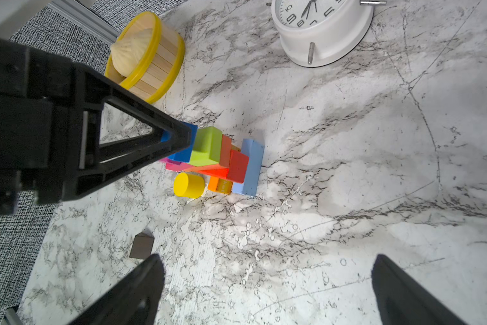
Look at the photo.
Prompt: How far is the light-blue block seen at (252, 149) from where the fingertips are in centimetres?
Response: Approximately 16 cm

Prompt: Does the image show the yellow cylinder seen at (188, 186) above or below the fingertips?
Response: Above

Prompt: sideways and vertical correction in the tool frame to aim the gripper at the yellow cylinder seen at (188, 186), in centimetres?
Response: Left 10 cm, down 8 cm

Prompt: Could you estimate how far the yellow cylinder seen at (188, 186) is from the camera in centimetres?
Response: Approximately 28 cm

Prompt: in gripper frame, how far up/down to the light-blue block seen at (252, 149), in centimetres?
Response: Down 3 cm

